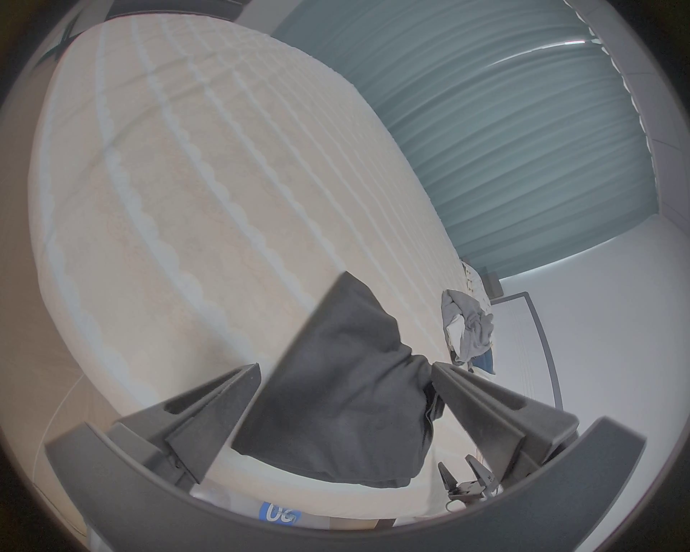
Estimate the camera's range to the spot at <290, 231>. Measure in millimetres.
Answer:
202 millimetres
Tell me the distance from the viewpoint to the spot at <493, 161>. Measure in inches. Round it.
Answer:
40 inches
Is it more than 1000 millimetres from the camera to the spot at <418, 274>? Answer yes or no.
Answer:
no
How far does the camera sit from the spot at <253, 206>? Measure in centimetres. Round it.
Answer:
18 centimetres
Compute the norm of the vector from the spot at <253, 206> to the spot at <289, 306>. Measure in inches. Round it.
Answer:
4 inches
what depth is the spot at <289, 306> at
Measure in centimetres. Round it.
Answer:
17 centimetres
